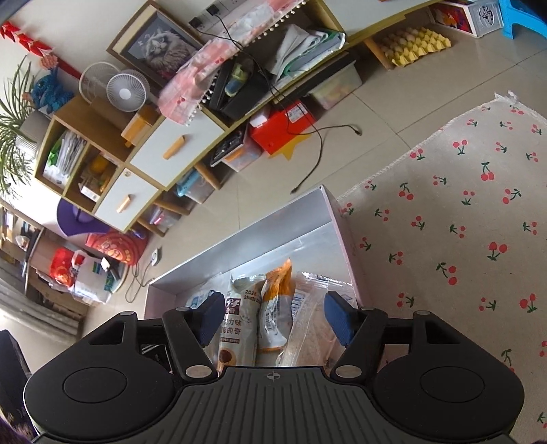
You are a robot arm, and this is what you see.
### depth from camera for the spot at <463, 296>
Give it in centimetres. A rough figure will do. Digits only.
13

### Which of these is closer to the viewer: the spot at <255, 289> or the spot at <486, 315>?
spot at <486, 315>

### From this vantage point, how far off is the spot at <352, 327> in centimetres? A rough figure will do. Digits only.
9

